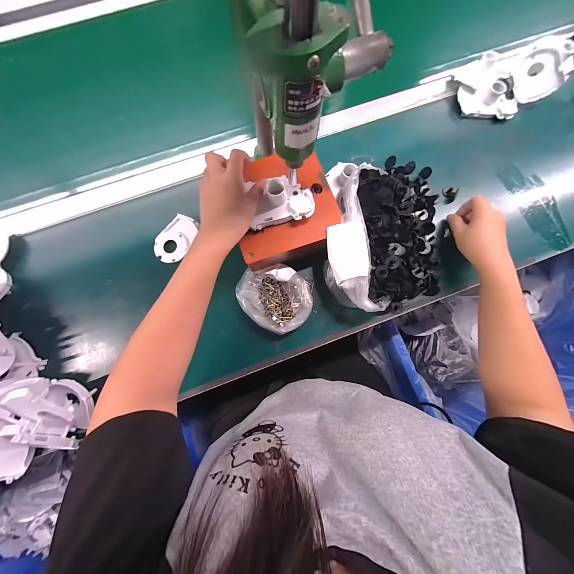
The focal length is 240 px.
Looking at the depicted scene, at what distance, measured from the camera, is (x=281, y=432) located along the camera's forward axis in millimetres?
280

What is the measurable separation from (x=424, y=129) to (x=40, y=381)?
28.98 inches

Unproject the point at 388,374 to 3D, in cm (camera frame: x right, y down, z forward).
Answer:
(23.1, 19.8, 55.4)

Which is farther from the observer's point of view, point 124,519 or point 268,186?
point 268,186

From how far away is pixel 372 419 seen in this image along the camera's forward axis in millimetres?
263

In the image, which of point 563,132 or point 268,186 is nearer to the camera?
point 268,186

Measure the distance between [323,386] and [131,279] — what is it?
361 millimetres

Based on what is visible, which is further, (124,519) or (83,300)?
(83,300)

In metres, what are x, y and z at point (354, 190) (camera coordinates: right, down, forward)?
(0.098, -0.139, 0.352)

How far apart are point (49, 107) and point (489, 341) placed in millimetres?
916

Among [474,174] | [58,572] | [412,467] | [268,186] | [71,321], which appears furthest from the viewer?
[474,174]

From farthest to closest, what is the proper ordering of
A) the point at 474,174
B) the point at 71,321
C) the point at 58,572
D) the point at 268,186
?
the point at 474,174 > the point at 71,321 > the point at 268,186 > the point at 58,572

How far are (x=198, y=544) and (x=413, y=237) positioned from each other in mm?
415

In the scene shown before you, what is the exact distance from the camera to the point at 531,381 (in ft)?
1.01

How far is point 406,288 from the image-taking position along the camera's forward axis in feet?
1.24

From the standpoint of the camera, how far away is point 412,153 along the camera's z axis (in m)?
0.45

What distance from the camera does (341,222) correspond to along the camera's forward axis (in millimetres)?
345

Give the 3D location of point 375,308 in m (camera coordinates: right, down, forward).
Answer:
(0.127, 0.030, 0.349)

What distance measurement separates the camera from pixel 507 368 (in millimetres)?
328

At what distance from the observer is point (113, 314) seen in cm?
39.6

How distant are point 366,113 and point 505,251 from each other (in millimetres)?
338

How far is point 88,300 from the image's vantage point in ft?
1.28

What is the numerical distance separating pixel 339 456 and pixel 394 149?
1.610ft
